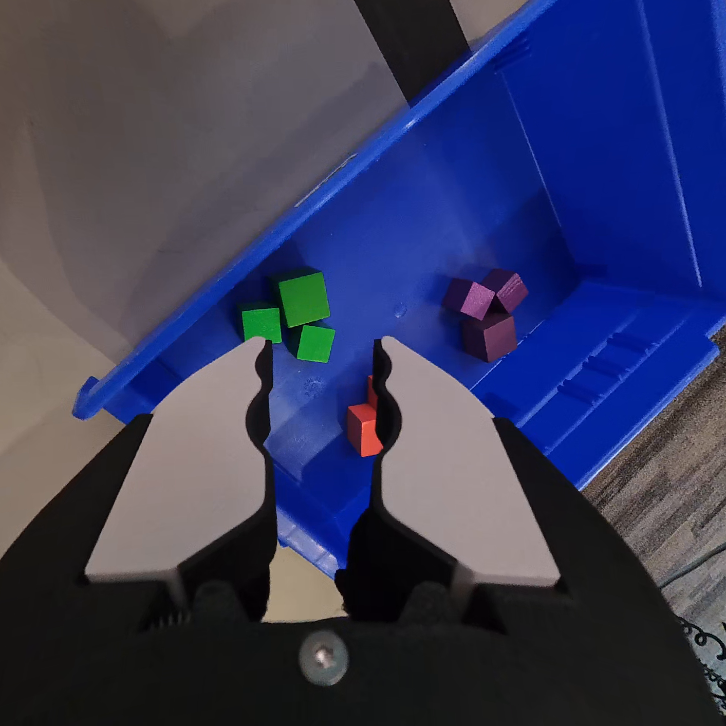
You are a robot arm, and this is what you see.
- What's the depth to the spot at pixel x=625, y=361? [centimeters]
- Maybe 27.5 cm.
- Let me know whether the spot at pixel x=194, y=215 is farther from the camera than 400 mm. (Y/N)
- N
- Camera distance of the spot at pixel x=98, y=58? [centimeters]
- Depth: 17.3 cm.
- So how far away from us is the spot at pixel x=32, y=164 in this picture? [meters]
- Somewhere near 0.172 m.
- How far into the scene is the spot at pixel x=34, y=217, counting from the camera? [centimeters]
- Looks like 17.7 cm.
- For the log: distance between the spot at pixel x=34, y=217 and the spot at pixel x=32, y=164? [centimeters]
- It's about 2.2 cm.
